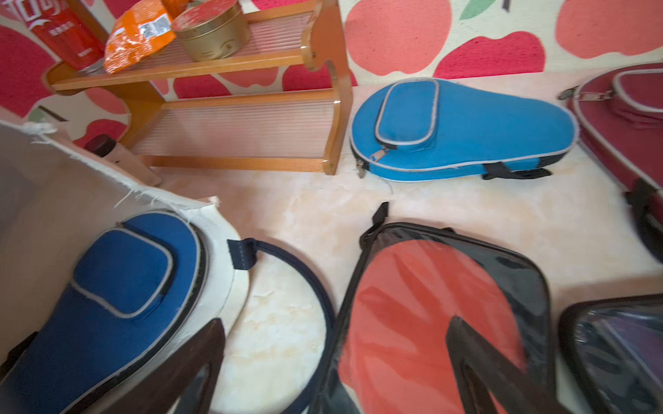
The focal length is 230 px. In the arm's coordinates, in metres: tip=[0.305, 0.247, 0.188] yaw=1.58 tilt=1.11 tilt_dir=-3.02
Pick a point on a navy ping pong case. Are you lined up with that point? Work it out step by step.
Navy ping pong case: pixel (118, 286)
Going straight down, the gripper lands at: (369, 361)
Gap right in the image ≈ -0.312 m
Gap up in the image ≈ 0.074 m
Image right, in the arm's axes = (cos(yaw), sin(yaw)) = (cos(1.58), sin(1.58)) = (-0.009, 1.000)
Image up, in the arm's axes = (-sin(yaw), cos(yaw)) = (-1.000, -0.009)
Move = gap right × image right + gap up × image up = -0.312 × (-0.009, 1.000) + 0.074 × (-1.000, -0.009) = (-0.071, -0.313) m
Target = tip + move = (0.305, 0.247) + (-0.071, -0.313) = (0.234, -0.066) m
Distance to move = √((-0.071)² + (-0.313)²) = 0.321 m
Lined up (within 0.02 m)? 0.321 ≥ 0.02, so no
